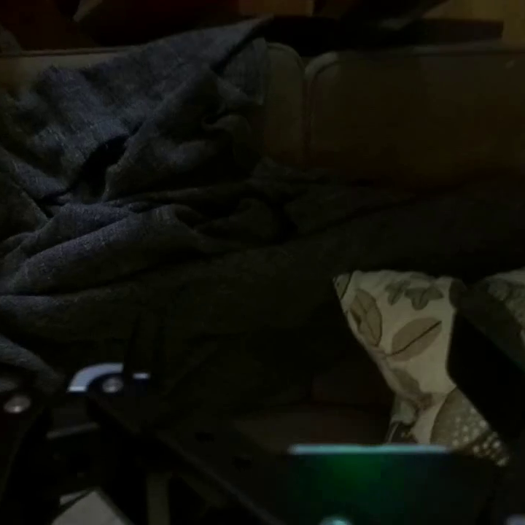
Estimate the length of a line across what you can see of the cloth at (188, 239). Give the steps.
Physical size ≈ 56.5 cm
Opposite edges: (140, 48), (232, 410)
Size in pixels = √((232 - 140)² + (410 - 48)²) = 374 px
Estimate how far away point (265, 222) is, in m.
0.71
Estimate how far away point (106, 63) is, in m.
0.75
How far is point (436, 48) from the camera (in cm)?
75.4
